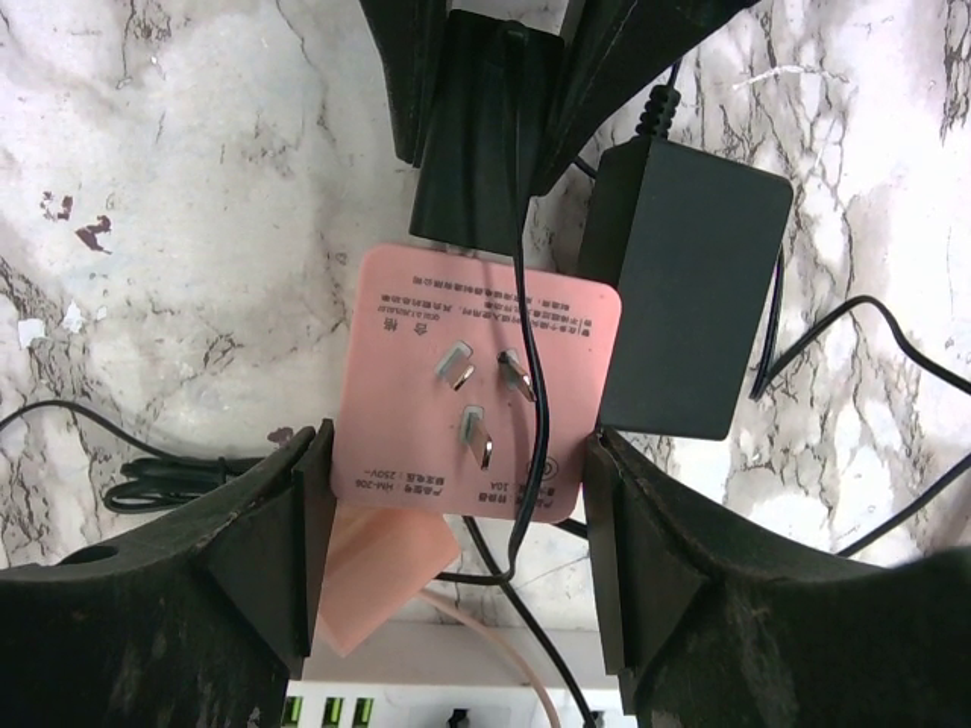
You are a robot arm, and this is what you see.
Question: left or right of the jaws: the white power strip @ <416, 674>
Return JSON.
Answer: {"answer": "left"}

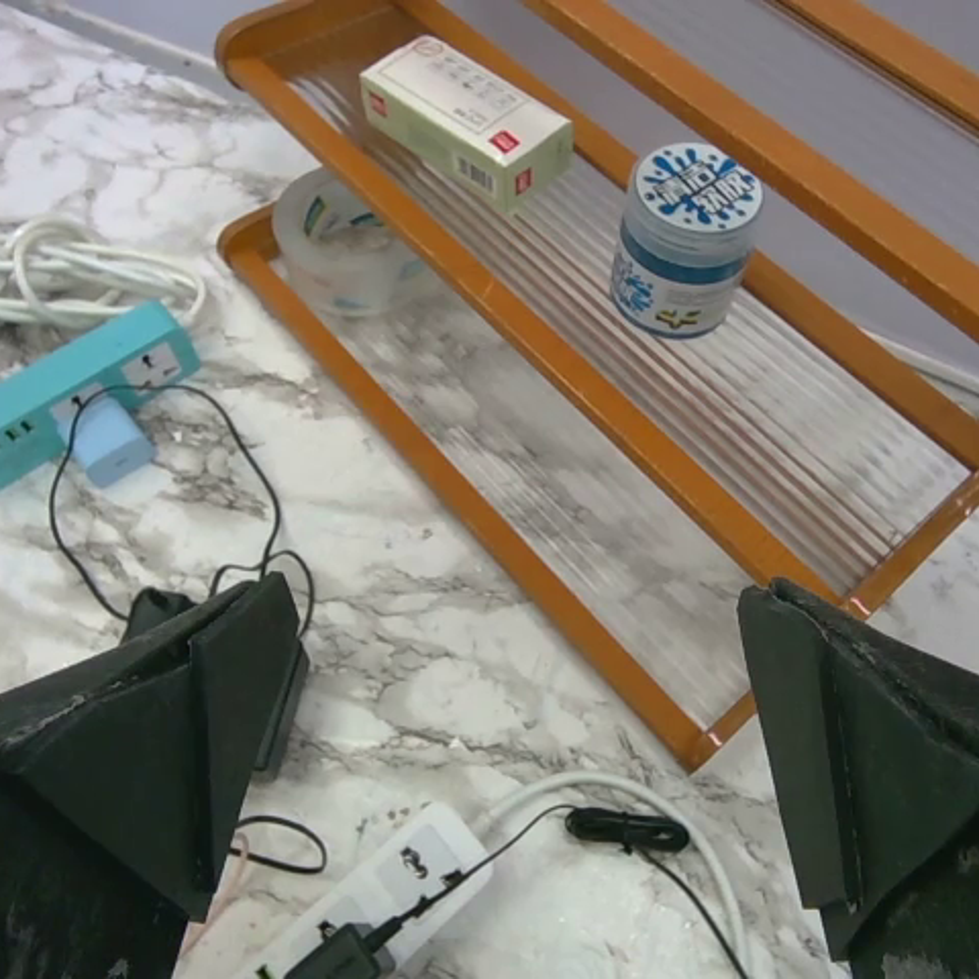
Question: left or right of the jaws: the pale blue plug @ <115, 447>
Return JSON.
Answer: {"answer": "left"}

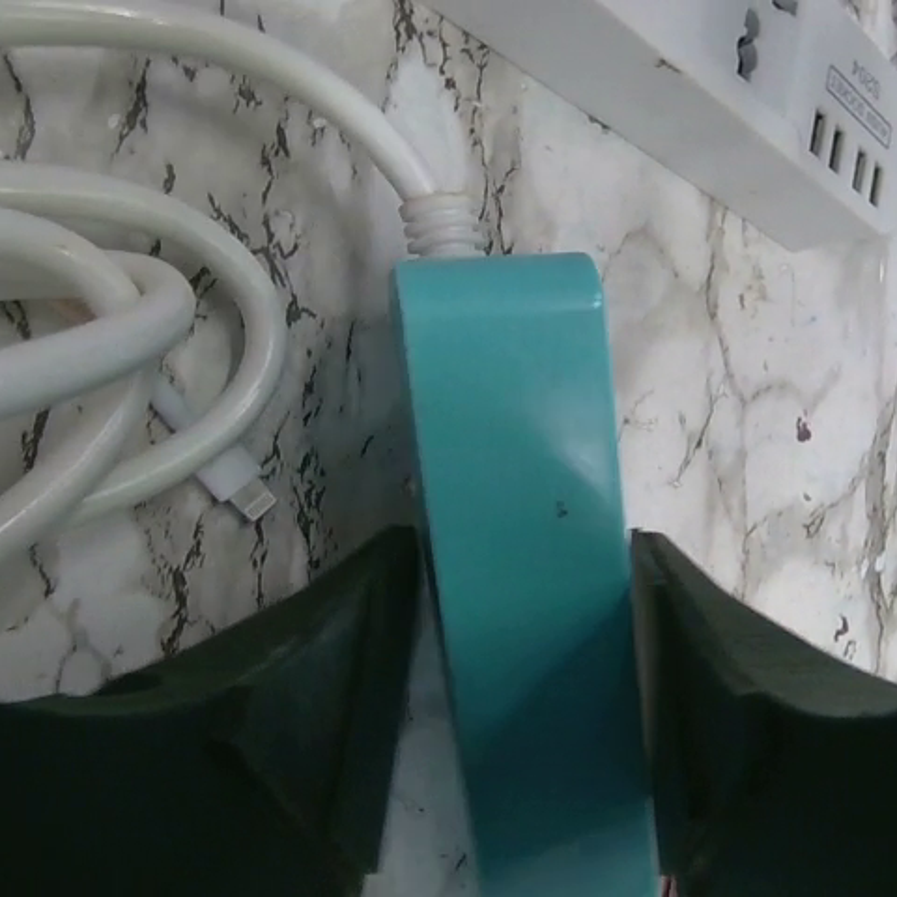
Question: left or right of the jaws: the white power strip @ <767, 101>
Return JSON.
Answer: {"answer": "right"}

